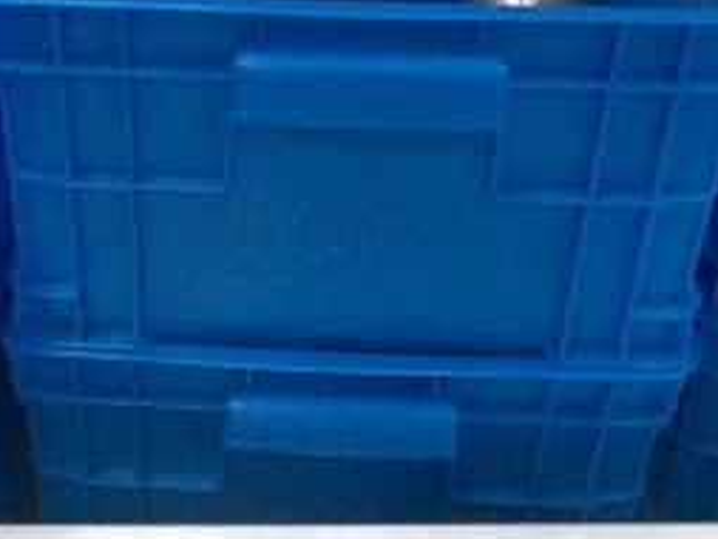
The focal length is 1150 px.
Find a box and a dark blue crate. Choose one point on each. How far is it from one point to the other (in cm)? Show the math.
Box: pixel (151, 435), depth ≈ 53.3 cm
Dark blue crate: pixel (390, 165), depth ≈ 45.8 cm
Gap in the image plane ≈ 15.3 cm
Depth gap = 53.3 - 45.8 = 7.5 cm
Distance = √(gap in the image plane² + depth gap²) = √(15.3² + 7.5²) = 17.0 cm
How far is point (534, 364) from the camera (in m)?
0.502
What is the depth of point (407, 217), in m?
0.471
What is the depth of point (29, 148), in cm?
46.5
